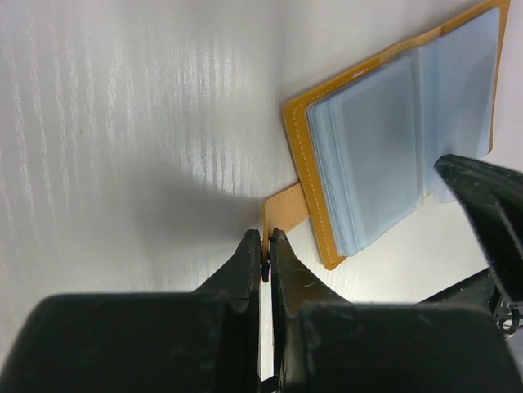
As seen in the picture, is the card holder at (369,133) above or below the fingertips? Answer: above
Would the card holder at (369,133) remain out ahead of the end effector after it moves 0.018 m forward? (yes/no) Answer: yes
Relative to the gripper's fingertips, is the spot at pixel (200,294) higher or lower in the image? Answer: lower
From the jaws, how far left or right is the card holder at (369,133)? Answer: right: 0.05 m
